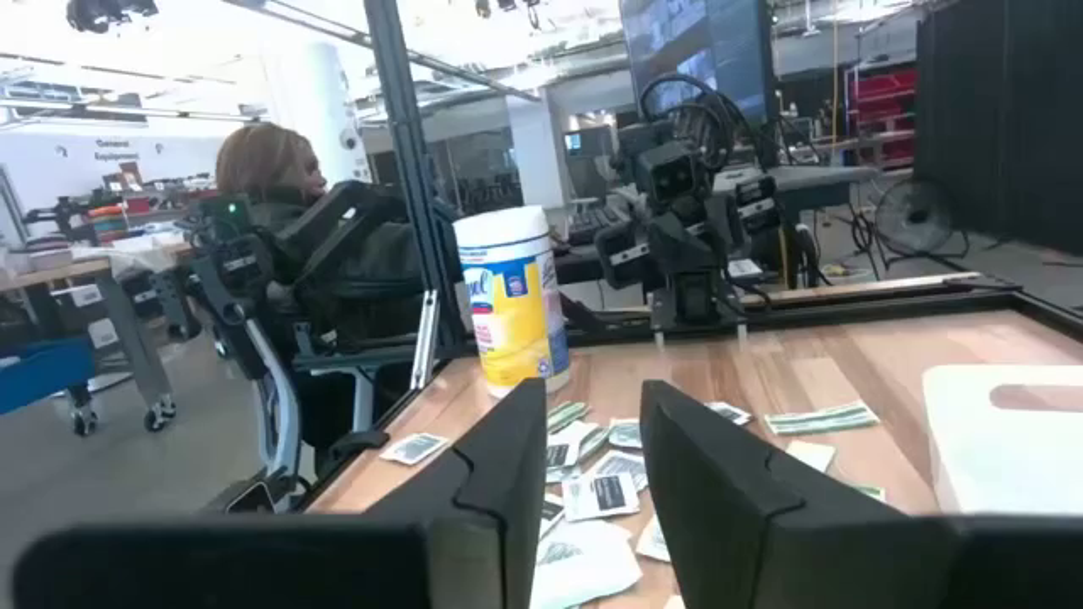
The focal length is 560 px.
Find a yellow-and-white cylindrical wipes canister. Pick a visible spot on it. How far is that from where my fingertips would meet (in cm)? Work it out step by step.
Where the fingertips would meet: at (609, 398), depth ≈ 10.9 cm
Yellow-and-white cylindrical wipes canister: at (505, 254), depth ≈ 56.4 cm
Forward = object depth − fingertip depth = 56.4 − 10.9 = 45.5 cm
Right of the fingertips ≈ -6.1 cm
Down from the fingertips ≈ -6.8 cm
Total distance = √(forward² + right² + down²) = √(45.5² + (-6.1)² + (-6.8)²) = 46.4 cm
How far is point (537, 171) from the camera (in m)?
5.253
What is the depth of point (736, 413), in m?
0.503
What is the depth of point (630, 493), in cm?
41.1
